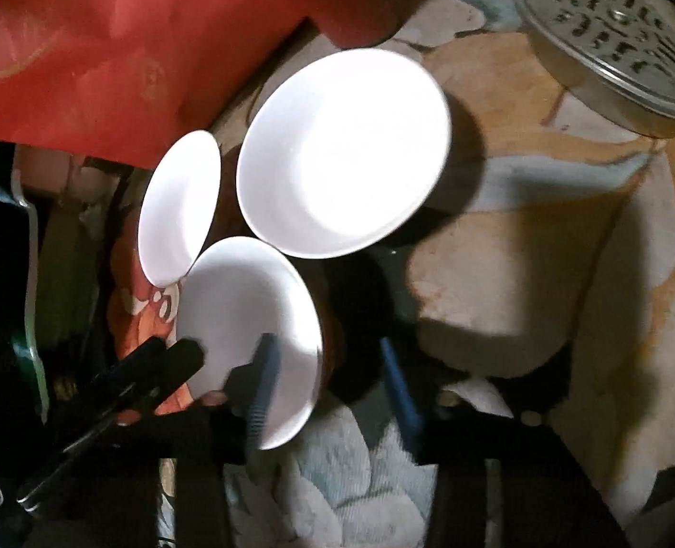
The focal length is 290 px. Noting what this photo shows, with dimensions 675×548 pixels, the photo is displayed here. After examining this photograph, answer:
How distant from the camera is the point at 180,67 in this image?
16.4 cm

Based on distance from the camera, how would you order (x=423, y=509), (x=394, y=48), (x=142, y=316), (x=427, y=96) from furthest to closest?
(x=142, y=316), (x=394, y=48), (x=423, y=509), (x=427, y=96)

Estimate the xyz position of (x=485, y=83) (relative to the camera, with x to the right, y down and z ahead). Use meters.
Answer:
(0.089, -0.112, 0.130)

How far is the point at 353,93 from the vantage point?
13.2cm

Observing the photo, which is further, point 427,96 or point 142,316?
point 142,316

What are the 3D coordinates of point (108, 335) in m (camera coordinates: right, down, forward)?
(-0.350, 0.095, 0.341)

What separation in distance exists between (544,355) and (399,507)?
0.117 meters

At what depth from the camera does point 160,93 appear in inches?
6.92

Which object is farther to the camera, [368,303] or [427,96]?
[368,303]

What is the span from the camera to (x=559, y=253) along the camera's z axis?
0.109 meters

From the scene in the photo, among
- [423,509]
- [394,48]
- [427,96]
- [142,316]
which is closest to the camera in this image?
[427,96]

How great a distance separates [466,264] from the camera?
0.132 m

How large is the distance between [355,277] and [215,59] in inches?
8.20

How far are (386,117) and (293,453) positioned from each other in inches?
8.20

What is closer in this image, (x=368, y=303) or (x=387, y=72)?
(x=387, y=72)

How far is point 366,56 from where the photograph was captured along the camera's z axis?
11.4 cm

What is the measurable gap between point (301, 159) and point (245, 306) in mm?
89

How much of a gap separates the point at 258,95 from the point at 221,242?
16.9cm

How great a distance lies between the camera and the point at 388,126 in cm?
13.5

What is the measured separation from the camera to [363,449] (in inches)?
5.71

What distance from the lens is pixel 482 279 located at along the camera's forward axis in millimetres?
127

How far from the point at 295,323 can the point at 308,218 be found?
0.057 metres

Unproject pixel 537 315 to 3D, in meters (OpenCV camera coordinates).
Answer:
(0.093, 0.019, 0.112)
